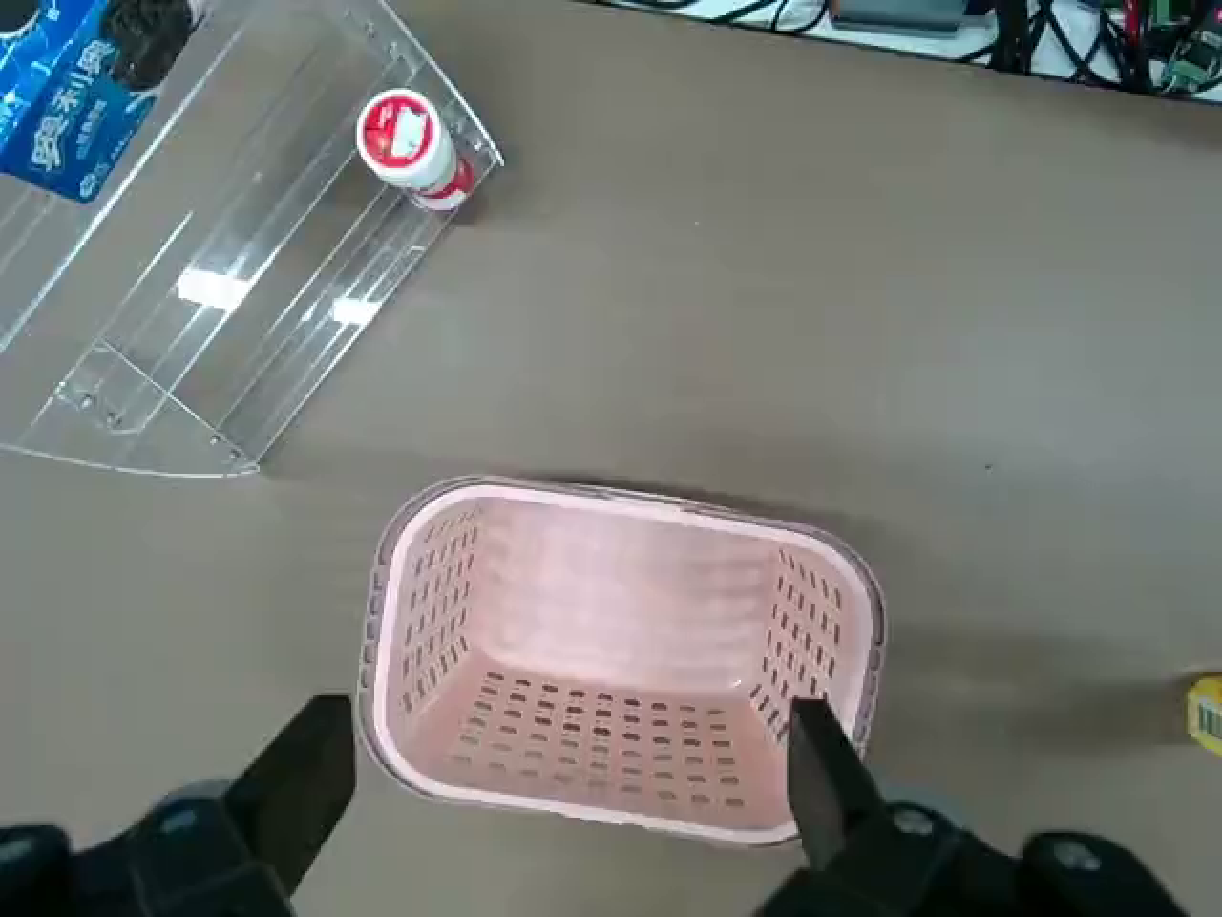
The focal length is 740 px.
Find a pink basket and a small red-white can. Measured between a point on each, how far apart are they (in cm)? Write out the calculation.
Pink basket: at (596, 654), depth ≈ 60.6 cm
Small red-white can: at (405, 142), depth ≈ 45.6 cm
Difference in the image plane ≈ 37.2 cm
Depth difference = 60.6 - 45.6 = 15.0 cm
Total distance = √(difference in the image plane² + depth difference²) = √(37.2² + 15.0²) = 40.1 cm
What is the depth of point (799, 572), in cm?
53.2
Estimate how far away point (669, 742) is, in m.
0.54
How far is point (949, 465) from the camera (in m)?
0.59
